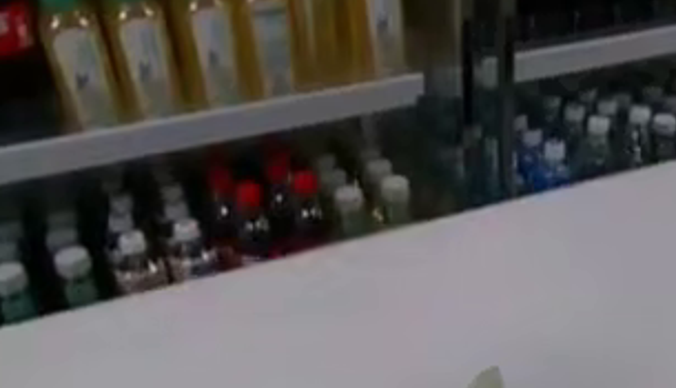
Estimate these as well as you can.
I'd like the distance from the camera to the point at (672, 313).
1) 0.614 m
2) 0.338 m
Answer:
2
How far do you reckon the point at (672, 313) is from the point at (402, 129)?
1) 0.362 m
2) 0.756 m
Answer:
2
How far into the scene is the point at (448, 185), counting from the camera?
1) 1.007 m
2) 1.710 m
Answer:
1
